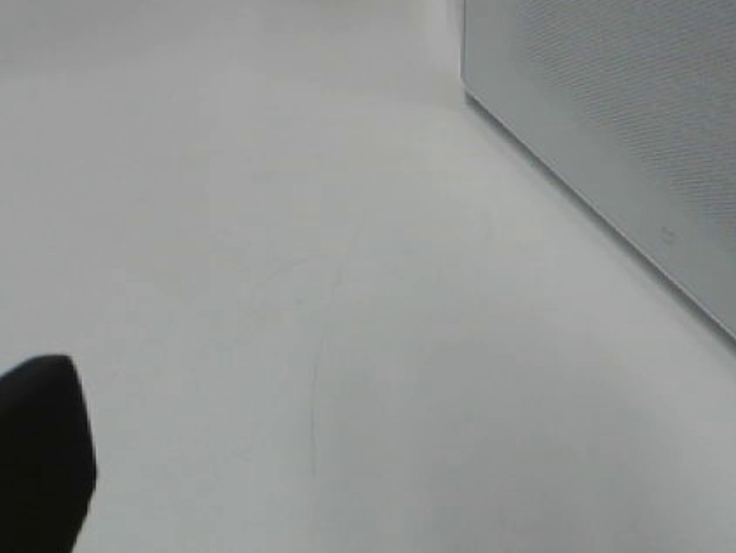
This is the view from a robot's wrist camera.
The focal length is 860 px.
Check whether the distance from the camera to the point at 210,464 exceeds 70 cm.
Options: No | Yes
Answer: No
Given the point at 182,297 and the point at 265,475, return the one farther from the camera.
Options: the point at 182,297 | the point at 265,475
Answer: the point at 182,297
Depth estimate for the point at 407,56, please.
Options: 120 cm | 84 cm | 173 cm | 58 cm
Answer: 58 cm
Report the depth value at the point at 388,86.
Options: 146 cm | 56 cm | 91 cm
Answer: 56 cm
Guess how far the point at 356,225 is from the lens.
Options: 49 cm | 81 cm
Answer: 49 cm
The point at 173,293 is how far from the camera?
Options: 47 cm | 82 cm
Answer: 47 cm
